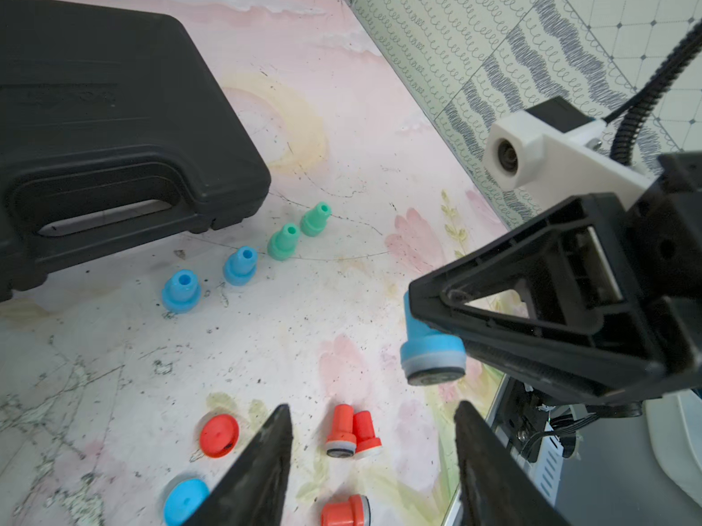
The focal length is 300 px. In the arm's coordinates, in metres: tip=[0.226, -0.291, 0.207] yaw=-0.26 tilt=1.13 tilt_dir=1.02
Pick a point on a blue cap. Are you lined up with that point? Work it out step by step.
Blue cap: at (189, 493)
Going straight down, the gripper lands at: (243, 444)
Offset right in the image ≈ -0.029 m
Offset up in the image ≈ -0.027 m
Image right, in the arm's axes = (cos(yaw), sin(yaw)) = (cos(-0.26), sin(-0.26)) = (0.966, -0.257)
Image up, in the arm's axes = (-sin(yaw), cos(yaw)) = (0.257, 0.966)
Move = offset right · image right + offset up · image up = -0.029 · (0.966, -0.257) + (-0.027) · (0.257, 0.966) = (-0.035, -0.019) m
New position = tip + move = (0.226, -0.291) + (-0.035, -0.019) = (0.191, -0.310) m
Length of the move = √((-0.035)² + (-0.019)²) = 0.040 m
Lined up (within 0.02 m)? 0.040 ≥ 0.02, so no
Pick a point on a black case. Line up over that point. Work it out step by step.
Black case: at (94, 120)
Going straight down, the gripper lands at: (243, 444)
Offset right in the image ≈ -0.154 m
Offset up in the image ≈ 0.173 m
Image right, in the arm's axes = (cos(yaw), sin(yaw)) = (cos(-0.26), sin(-0.26)) = (0.966, -0.257)
Image up, in the arm's axes = (-sin(yaw), cos(yaw)) = (0.257, 0.966)
Move = offset right · image right + offset up · image up = -0.154 · (0.966, -0.257) + 0.173 · (0.257, 0.966) = (-0.104, 0.207) m
New position = tip + move = (0.226, -0.291) + (-0.104, 0.207) = (0.122, -0.084) m
Length of the move = √((-0.104)² + 0.207²) = 0.232 m
Lined up already (within 0.02 m)? 0.232 ≥ 0.02, so no
